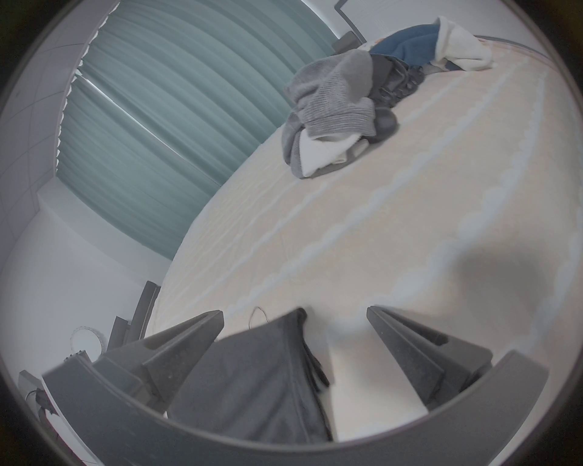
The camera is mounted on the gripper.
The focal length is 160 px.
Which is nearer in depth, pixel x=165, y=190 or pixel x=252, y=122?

pixel x=252, y=122

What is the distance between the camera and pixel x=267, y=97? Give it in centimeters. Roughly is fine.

about 102 centimetres

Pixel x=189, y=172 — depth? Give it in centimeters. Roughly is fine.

about 134 centimetres

